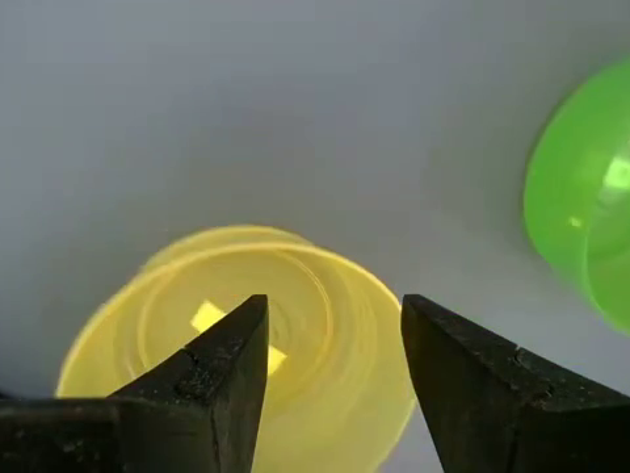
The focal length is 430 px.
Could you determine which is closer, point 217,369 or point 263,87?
point 217,369

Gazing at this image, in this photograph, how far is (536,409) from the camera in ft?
0.188

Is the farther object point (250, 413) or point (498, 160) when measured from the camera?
point (498, 160)

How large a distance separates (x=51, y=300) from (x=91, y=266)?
19 mm

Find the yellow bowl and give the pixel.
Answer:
[307,309]

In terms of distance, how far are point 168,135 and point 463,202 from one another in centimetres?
12.6

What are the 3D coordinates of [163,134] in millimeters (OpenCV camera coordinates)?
(-51, -34, 141)

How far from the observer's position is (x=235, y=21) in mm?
135

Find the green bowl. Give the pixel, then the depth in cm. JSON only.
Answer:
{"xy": [629, 197], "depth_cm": 19.8}

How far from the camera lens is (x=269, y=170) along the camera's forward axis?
15.8 centimetres

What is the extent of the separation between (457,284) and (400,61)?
0.107 m

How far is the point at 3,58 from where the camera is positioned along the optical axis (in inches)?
4.73

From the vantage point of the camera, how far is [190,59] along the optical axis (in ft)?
0.445

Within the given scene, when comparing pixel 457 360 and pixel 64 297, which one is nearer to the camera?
pixel 457 360

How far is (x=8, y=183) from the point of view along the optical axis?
132mm

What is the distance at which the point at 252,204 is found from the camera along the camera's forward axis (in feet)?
0.527

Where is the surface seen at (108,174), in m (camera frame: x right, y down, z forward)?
(-0.070, -0.021, 0.141)

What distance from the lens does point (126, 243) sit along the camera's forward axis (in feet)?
0.495

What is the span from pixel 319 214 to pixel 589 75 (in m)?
0.127
